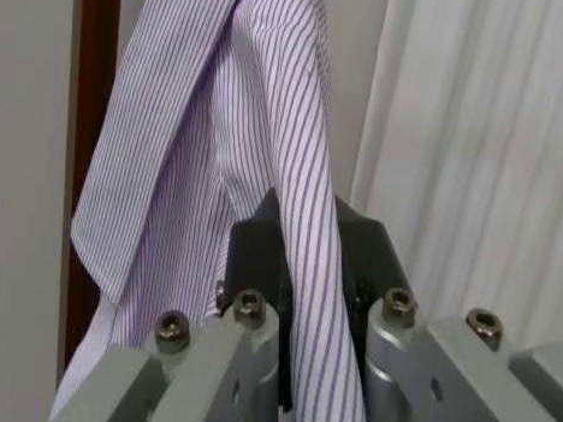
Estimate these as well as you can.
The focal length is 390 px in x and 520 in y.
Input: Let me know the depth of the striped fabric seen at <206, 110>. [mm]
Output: The depth is 168 mm.
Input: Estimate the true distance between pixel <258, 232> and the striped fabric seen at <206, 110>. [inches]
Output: About 2.7 in apart.
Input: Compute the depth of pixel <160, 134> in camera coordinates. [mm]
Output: Maybe 168 mm.
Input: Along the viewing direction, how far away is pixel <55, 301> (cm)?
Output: Around 49.6 cm.
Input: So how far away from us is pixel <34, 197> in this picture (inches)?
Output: The depth is 18.1 in.
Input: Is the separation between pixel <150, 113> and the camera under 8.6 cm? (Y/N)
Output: N.
